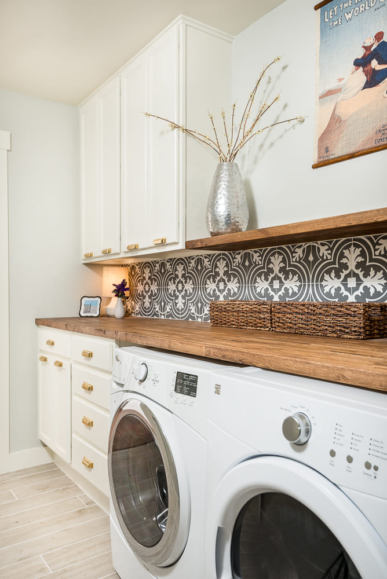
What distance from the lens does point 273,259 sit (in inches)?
76.8

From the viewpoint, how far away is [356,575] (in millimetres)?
718

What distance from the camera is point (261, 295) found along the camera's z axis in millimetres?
2004

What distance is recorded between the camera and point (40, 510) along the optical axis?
2.14 meters

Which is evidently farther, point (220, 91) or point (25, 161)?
point (25, 161)

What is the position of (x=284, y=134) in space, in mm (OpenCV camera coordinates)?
(419, -714, 1913)

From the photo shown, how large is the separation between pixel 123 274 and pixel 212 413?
7.19 ft

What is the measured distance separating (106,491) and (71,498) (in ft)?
1.58

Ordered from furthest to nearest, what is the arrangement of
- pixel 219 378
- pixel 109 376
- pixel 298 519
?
pixel 109 376, pixel 219 378, pixel 298 519

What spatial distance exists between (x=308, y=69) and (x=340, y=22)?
20 cm

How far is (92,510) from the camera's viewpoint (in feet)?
7.02

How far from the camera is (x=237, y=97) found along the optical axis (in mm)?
2191

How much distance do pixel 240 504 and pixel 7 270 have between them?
7.47 feet

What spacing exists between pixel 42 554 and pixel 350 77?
7.65ft

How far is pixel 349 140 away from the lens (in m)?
1.62

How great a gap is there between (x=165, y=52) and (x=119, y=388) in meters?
1.66

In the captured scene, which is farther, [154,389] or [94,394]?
[94,394]

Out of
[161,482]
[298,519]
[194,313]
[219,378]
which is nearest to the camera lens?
[298,519]

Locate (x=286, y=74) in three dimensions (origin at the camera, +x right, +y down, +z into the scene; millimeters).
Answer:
(426, -986, 1909)

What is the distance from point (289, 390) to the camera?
2.90 feet

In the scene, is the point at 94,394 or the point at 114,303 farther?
the point at 114,303

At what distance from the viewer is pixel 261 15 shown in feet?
6.55

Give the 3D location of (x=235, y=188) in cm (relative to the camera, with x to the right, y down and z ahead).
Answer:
(19, -47, 192)
